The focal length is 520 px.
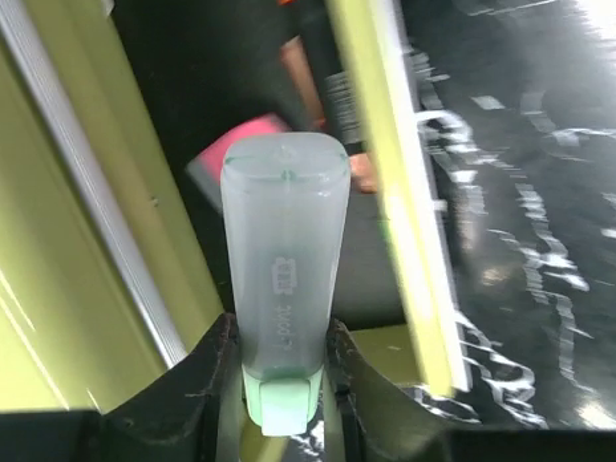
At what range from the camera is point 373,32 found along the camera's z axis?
0.20 metres

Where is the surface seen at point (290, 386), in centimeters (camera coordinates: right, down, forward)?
(-0.5, 4.1, 13.3)

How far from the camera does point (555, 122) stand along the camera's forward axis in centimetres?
25.6

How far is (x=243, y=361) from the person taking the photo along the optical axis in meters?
0.13

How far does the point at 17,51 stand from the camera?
164mm

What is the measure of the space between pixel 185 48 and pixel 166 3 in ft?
0.08

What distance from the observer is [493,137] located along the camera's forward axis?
10.50 inches

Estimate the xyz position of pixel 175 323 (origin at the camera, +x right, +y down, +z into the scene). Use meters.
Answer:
(-0.061, 0.042, 0.235)

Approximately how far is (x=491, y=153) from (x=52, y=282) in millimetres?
214

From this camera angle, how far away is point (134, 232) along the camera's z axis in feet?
0.71

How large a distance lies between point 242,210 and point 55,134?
0.348 feet

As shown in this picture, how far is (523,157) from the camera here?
267 mm

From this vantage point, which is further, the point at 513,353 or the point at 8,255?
the point at 513,353

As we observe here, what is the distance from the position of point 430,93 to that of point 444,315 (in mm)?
112

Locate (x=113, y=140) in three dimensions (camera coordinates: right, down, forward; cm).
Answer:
(-8.2, -3.8, 21.8)

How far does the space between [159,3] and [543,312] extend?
269 mm

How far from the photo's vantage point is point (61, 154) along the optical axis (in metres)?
0.17

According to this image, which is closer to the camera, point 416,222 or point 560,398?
point 416,222

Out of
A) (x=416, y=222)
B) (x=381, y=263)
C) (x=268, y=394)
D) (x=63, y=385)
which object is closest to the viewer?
(x=268, y=394)

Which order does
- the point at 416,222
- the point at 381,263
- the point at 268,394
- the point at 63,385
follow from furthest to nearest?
the point at 381,263, the point at 416,222, the point at 63,385, the point at 268,394

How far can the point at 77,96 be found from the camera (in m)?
0.20

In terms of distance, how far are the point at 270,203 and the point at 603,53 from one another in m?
0.21

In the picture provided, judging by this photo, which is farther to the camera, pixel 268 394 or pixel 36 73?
pixel 36 73
